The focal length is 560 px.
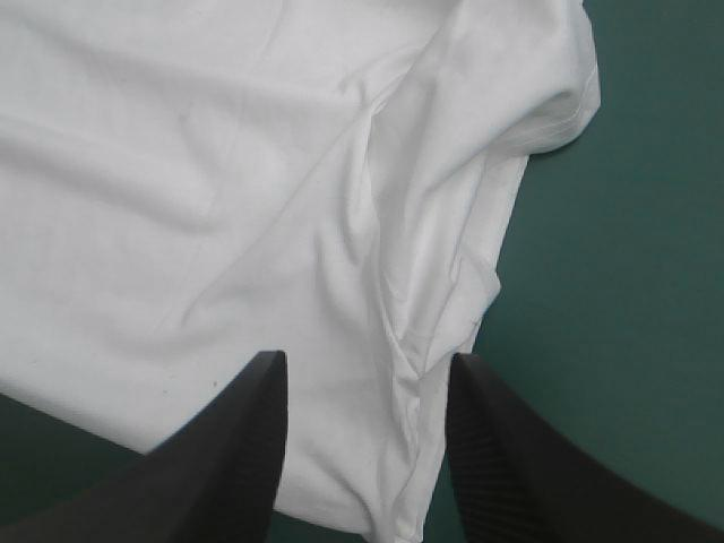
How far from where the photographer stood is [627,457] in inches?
10.17

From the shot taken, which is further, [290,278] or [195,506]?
[290,278]

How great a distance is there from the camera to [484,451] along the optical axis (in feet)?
0.30

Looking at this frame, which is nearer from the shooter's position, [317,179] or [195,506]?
[195,506]

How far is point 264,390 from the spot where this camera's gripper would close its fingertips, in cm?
3.1

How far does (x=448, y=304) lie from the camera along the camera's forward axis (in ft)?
0.83

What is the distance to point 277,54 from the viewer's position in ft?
1.04

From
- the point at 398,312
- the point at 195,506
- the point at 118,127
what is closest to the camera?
the point at 195,506

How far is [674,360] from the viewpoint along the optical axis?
0.26 meters

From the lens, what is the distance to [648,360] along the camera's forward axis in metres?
0.26

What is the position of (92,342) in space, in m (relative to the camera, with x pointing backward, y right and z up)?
(-0.312, -0.149, -0.054)

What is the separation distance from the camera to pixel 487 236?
283 mm

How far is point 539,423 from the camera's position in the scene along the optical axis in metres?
0.09

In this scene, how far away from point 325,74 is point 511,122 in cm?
11.4

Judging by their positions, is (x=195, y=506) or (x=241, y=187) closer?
(x=195, y=506)

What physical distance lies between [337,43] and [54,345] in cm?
23.1

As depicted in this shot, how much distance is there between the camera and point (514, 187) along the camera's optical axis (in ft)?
0.94

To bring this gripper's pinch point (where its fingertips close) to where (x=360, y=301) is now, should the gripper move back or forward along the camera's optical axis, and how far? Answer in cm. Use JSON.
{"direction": "forward", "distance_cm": 15.0}

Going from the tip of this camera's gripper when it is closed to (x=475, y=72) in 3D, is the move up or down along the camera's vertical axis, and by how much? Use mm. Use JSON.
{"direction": "up", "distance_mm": 109}

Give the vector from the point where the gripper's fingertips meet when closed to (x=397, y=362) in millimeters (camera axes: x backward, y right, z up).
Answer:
(-128, 15, -21)

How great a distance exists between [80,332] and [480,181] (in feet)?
0.76

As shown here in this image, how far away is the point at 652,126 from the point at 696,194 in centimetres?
3.9

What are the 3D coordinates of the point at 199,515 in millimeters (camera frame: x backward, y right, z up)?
(-64, -18, -31)

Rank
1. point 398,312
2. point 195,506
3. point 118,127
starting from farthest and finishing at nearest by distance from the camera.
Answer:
1. point 118,127
2. point 398,312
3. point 195,506

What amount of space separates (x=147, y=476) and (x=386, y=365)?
190mm

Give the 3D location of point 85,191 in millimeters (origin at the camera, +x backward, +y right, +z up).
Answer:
(-328, -160, 31)

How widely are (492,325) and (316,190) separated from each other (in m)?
0.11
